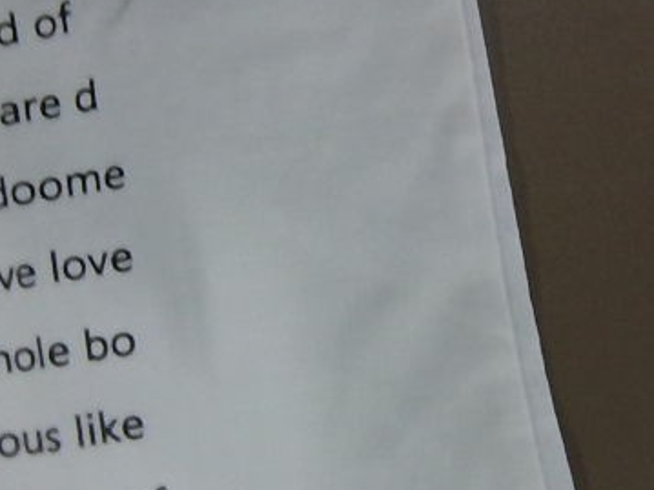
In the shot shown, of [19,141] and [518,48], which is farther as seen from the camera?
[19,141]

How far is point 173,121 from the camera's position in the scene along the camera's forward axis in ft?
0.741

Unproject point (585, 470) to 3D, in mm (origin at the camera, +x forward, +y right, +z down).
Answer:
(211, 65, 57)

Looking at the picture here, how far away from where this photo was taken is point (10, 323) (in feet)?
0.777

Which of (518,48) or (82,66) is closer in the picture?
(518,48)

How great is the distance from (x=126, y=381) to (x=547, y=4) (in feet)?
0.483

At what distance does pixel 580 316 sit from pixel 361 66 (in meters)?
0.085

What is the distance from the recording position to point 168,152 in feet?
0.743

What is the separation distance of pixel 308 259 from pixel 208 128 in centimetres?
4.3

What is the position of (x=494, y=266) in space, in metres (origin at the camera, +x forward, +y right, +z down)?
(0.212, 0.042, 0.006)

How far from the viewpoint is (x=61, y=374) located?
23.4cm

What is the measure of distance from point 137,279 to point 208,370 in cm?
3.0

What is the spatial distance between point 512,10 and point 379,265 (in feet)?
0.244

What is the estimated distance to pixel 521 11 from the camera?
210mm

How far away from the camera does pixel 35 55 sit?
9.19 inches

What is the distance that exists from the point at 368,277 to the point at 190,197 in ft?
0.169

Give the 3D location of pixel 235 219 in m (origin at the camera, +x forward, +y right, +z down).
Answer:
(0.224, -0.023, -0.007)

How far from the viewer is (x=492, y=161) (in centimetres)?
21.1

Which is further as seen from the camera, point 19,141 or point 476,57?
point 19,141

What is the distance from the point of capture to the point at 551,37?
0.209 meters

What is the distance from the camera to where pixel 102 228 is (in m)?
0.231
